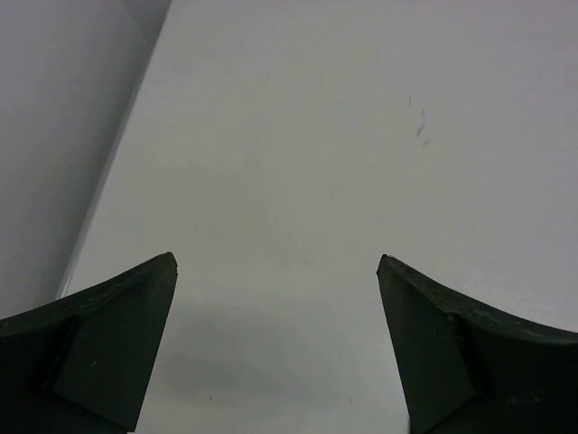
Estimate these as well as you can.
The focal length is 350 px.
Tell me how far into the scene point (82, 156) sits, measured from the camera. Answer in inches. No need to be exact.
20 in
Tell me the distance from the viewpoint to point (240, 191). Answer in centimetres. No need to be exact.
38 cm
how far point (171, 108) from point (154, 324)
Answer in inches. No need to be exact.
14 in
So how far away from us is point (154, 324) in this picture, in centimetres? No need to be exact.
13 cm
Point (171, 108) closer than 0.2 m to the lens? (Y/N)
N
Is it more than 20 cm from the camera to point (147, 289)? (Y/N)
N
